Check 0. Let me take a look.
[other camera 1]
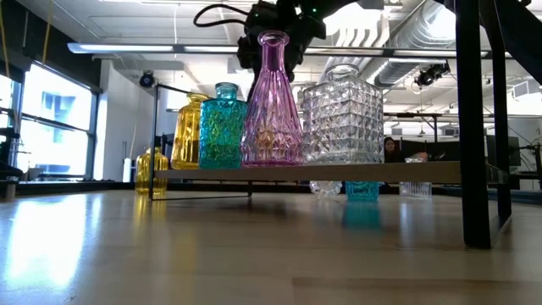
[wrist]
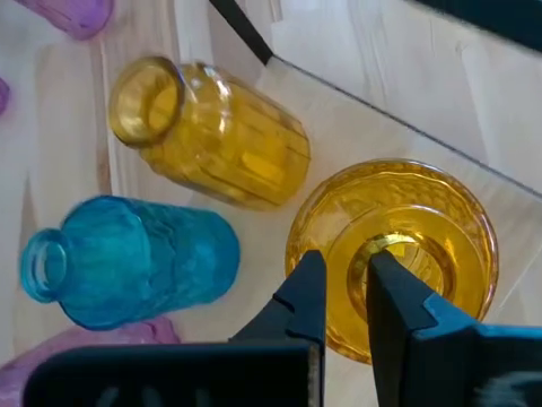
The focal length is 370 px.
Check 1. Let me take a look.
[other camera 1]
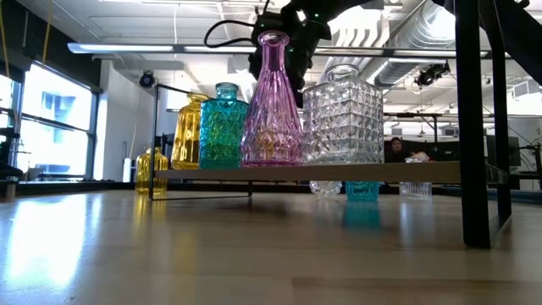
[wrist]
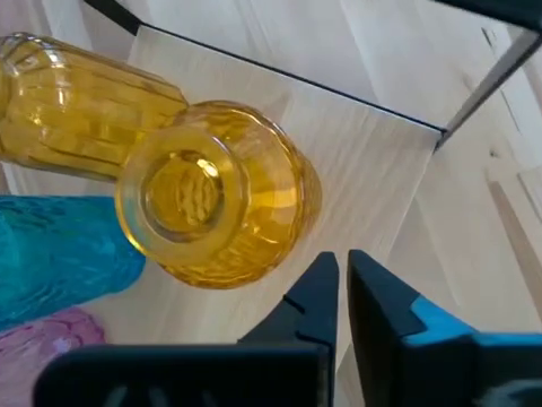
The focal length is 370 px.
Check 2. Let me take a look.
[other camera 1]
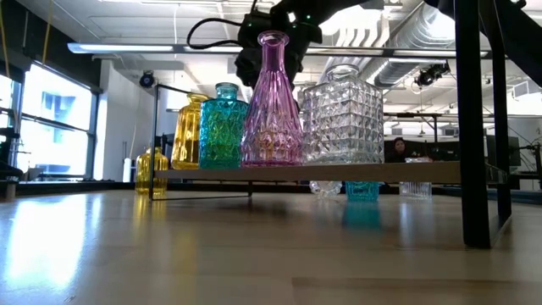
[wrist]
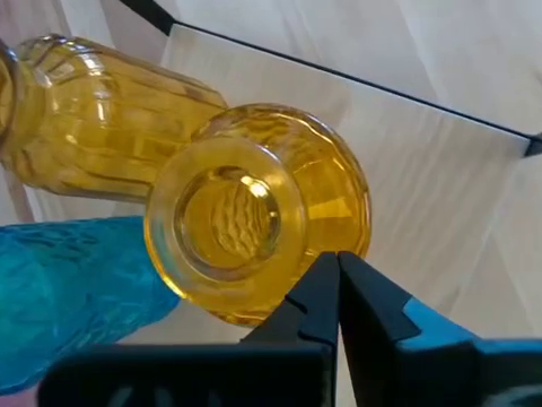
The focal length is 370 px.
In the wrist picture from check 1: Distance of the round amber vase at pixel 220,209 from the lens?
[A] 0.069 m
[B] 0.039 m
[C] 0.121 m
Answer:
C
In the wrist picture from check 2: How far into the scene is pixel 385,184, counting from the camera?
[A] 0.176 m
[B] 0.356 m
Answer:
A
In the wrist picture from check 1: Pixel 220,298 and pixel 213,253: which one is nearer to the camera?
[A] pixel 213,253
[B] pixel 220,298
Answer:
A
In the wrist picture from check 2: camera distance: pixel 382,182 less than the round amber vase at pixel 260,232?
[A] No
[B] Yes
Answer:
A
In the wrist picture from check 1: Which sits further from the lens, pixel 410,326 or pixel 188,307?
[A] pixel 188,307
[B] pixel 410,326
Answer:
A
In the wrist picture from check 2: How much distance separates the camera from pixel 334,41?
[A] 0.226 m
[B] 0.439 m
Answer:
A
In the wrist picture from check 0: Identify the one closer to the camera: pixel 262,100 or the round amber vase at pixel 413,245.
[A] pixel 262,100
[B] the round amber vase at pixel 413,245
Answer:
B
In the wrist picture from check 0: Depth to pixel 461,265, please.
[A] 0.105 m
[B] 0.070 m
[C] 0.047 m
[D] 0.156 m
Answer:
A
